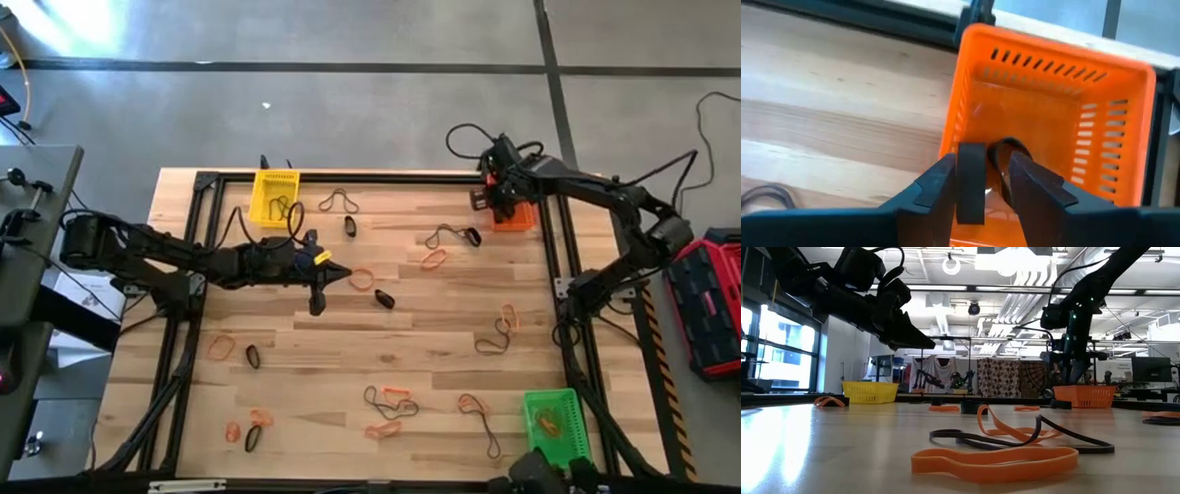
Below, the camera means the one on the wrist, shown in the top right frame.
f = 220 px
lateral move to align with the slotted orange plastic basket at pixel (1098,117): Right by 8 centimeters
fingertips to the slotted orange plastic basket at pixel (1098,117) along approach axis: 6 centimeters
